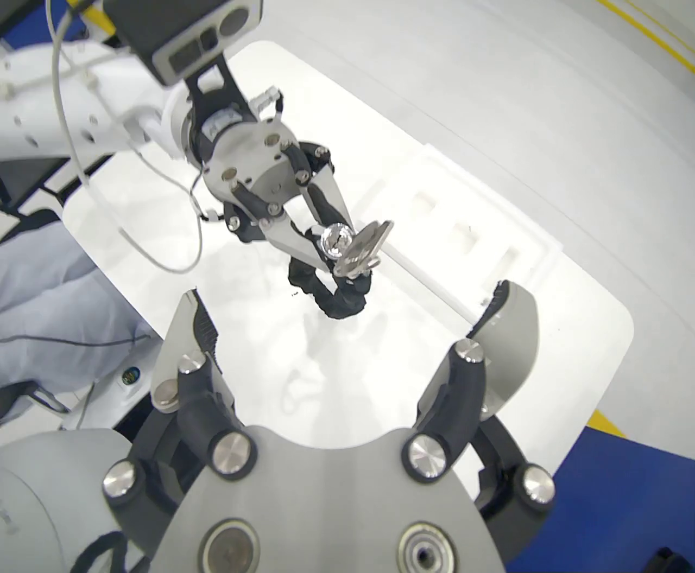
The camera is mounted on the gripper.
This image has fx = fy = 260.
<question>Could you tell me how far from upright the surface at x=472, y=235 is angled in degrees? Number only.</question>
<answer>89</answer>
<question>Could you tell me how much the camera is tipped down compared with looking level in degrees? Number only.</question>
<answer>80</answer>
